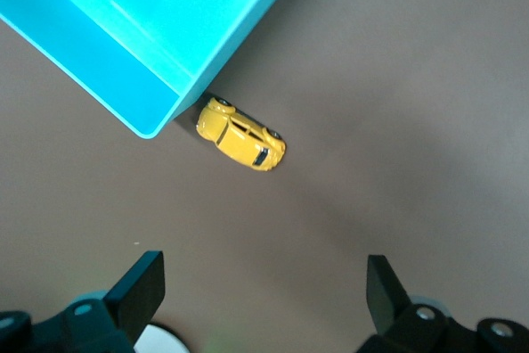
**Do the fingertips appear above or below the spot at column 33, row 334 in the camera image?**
Above

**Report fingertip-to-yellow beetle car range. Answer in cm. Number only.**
23.3

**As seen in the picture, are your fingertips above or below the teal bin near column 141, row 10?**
Below

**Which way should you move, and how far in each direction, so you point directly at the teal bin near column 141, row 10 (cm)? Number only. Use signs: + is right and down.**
(-15.5, -19.1)

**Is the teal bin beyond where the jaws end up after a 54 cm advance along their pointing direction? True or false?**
False

